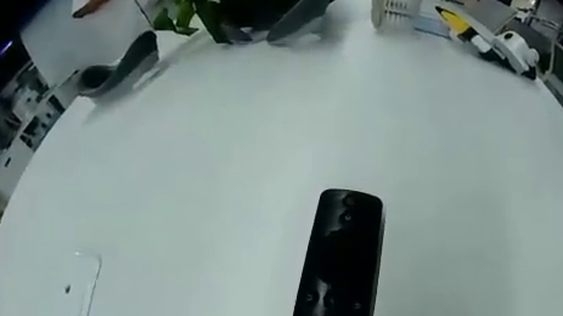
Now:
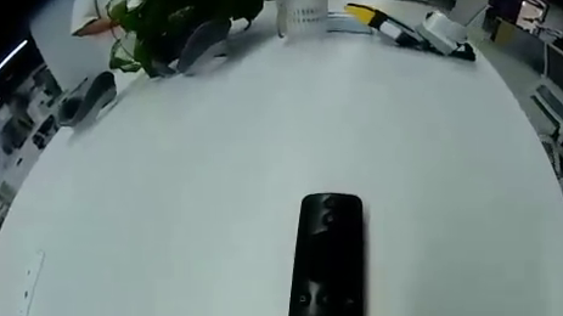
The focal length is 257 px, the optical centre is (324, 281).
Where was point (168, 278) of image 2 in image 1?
[441, 298]
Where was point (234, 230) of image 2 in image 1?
[488, 245]
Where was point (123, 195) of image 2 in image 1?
[283, 177]
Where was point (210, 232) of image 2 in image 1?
[469, 246]
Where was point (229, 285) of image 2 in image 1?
[503, 299]
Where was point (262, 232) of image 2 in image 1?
[509, 250]
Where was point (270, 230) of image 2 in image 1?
[514, 248]
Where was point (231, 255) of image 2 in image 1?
[496, 271]
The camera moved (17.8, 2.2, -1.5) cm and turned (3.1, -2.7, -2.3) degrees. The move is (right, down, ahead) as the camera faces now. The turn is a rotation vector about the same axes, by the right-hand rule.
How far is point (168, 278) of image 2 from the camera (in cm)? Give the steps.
Match in image 1: (441, 298)
Lens distortion: too large to triangulate
Depth by eye ≈ 14.9 cm
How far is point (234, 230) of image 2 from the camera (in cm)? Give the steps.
Match in image 1: (488, 245)
Lens distortion: too large to triangulate
Depth by eye ≈ 15.8 cm
